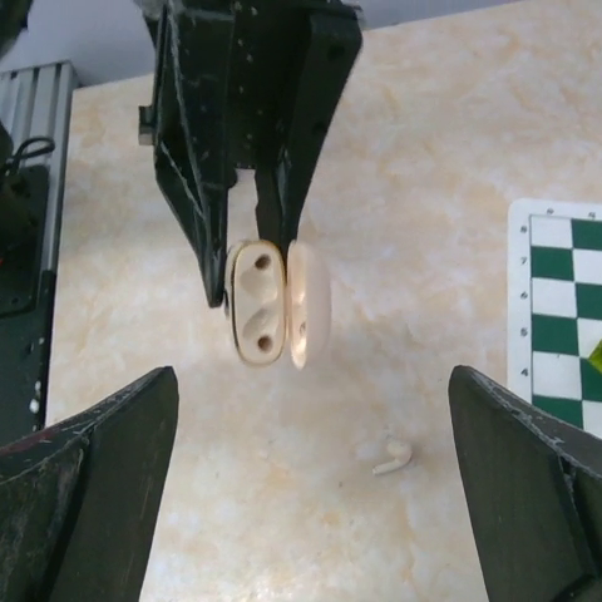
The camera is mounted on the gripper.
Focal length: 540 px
Is the cream-white charging case at <279, 297> positioned less than 6 cm from the arm's fingertips?
nope
